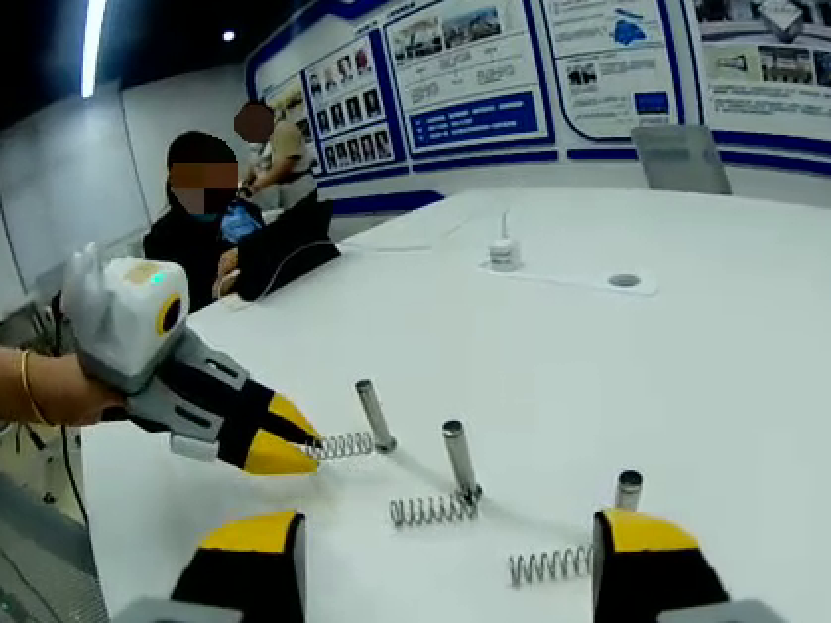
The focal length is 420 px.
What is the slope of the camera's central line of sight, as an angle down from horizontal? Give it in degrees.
23

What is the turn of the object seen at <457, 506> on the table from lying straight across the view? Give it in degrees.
3

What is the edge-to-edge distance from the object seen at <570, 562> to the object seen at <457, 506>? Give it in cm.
4.2

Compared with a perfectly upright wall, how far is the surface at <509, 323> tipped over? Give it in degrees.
90

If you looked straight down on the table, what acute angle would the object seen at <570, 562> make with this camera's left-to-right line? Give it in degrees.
5

